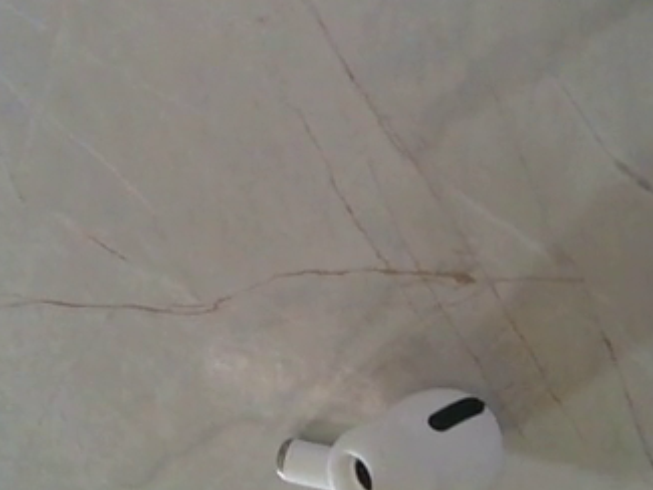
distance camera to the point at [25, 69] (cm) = 11
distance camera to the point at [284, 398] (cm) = 11
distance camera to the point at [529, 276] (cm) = 10
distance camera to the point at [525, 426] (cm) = 10
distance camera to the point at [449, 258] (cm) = 10
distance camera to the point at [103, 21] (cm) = 11
